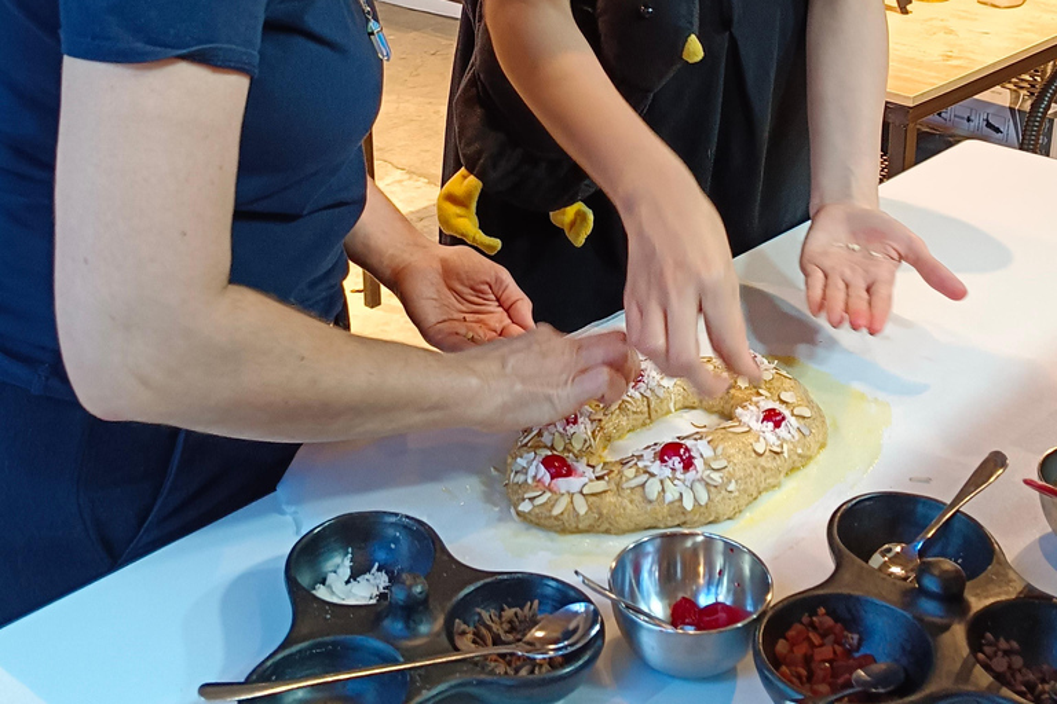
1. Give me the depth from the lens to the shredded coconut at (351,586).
4.1 feet
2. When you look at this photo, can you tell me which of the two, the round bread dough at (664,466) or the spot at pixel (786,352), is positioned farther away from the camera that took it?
the spot at pixel (786,352)
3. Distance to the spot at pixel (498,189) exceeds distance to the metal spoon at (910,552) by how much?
1.7 feet
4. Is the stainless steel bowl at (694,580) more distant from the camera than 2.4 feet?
yes
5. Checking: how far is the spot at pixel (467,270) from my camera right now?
5.0 feet
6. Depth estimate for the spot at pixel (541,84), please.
5.0 feet
